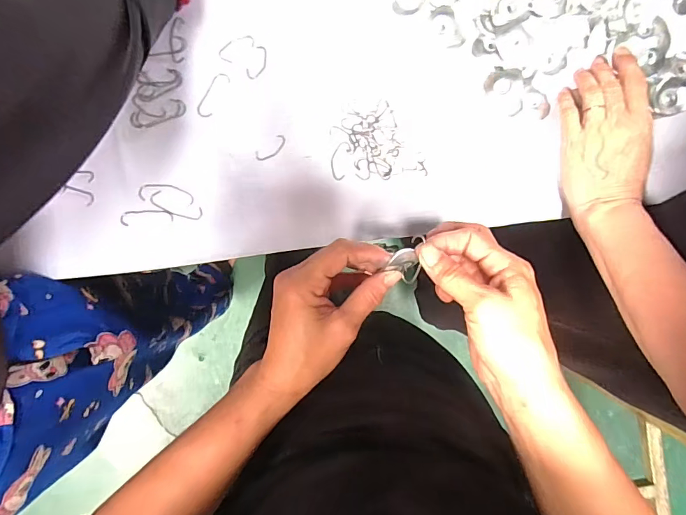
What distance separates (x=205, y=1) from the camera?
37.9 cm

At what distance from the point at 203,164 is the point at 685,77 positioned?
0.474 m

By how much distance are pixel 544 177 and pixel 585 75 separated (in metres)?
0.097

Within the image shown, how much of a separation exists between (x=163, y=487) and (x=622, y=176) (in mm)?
440

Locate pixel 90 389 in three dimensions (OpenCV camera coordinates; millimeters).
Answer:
(-229, 120, 371)

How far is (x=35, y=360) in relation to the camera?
0.322 meters

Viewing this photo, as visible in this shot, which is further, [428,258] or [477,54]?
[477,54]

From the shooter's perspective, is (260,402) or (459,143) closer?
(260,402)

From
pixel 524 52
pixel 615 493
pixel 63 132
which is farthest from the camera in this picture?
pixel 524 52

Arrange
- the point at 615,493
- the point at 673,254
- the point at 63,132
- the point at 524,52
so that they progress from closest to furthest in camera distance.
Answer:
the point at 63,132 → the point at 615,493 → the point at 673,254 → the point at 524,52

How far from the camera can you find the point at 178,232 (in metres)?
0.388

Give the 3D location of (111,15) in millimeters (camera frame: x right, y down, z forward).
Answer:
(-118, -123, 208)

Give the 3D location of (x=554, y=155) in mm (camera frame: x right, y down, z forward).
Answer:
(208, -100, 401)

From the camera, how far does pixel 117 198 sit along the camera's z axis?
1.267 feet

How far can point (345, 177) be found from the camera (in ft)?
1.301

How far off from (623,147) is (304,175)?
28.5 centimetres

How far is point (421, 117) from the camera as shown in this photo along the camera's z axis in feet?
1.297

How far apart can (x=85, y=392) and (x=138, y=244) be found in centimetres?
13.9

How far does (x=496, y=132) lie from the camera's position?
1.301 ft

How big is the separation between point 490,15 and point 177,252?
36.9 cm

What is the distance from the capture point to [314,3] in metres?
0.386

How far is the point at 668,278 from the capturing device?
31.6 centimetres

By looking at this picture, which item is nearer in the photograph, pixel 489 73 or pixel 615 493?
pixel 615 493
